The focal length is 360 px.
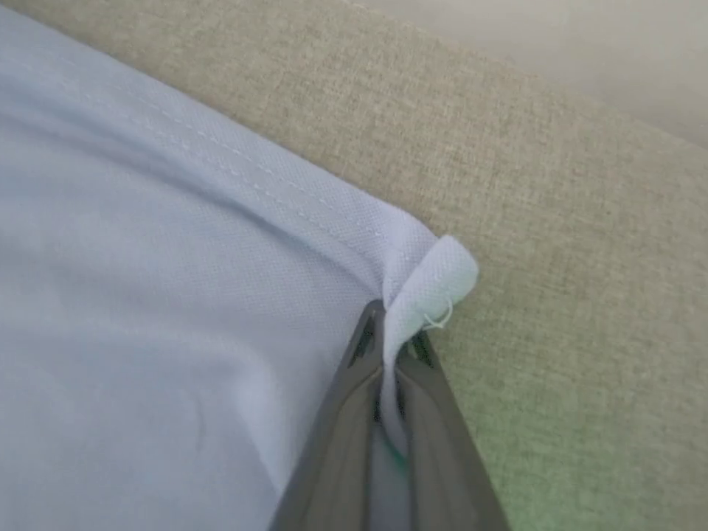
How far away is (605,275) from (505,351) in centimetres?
4.3

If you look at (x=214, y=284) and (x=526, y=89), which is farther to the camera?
(x=526, y=89)

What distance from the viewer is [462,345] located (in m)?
0.103

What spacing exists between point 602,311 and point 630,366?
0.018 metres

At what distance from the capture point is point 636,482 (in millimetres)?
92

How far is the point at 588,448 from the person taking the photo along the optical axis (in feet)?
0.310

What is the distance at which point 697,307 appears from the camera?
0.106 meters

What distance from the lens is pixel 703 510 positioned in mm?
92

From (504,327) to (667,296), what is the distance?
0.057m

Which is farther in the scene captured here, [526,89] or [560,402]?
[526,89]

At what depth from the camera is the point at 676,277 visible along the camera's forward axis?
10.8 cm

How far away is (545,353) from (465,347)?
0.081ft

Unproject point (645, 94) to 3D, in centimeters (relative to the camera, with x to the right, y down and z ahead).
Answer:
(19.7, -11.6, 22.1)

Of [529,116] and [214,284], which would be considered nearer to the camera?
[214,284]

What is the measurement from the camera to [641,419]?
97 mm

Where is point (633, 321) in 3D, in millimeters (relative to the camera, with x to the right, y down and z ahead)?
(88, 18, 105)

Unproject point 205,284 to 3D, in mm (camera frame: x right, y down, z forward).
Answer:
(-39, 5, 100)

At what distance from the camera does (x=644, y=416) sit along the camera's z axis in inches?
3.84

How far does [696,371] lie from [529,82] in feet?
0.372

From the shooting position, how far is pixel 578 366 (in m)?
0.102

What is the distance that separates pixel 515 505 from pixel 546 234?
0.079 metres
